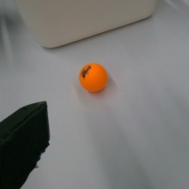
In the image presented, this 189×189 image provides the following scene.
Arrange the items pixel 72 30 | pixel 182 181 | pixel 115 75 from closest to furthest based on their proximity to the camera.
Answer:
pixel 182 181
pixel 115 75
pixel 72 30

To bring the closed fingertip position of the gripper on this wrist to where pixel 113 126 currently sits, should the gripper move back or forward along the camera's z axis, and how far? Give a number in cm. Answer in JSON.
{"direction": "forward", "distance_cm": 11.1}

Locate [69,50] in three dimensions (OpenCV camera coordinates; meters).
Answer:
(-0.043, -0.079, 0.309)

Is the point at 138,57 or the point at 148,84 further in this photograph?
the point at 138,57

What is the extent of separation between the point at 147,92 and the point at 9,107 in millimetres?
197

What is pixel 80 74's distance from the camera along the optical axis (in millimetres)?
235

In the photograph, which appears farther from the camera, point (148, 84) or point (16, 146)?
point (148, 84)

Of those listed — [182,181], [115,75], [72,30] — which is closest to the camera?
[182,181]

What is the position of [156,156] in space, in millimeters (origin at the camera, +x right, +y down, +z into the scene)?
(73, 73, 195)

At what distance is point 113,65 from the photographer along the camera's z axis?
0.279 m

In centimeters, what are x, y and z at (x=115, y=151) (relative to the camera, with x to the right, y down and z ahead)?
(2.6, 6.9, 20.4)

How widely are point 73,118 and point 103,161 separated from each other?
6.9 centimetres

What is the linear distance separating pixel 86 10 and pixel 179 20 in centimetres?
19.4

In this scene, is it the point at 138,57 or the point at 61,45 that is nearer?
the point at 138,57

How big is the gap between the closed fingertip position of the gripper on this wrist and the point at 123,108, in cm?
12.6

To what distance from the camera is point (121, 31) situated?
325 millimetres

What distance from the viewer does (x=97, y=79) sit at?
0.230 m

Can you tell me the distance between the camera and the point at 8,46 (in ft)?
1.071

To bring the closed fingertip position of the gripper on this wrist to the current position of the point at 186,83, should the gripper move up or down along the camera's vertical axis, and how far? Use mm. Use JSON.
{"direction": "up", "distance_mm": 24}

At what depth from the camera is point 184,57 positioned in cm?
27.5

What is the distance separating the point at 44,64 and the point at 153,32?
0.206 m

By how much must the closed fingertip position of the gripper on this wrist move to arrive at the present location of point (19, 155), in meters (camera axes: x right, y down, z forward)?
(-0.050, 0.017, -0.043)

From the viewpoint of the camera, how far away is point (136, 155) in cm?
19.8

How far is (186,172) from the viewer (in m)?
0.181

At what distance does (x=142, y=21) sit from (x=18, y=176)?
0.346 meters

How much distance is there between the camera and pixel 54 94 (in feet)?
0.852

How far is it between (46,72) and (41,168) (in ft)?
0.481
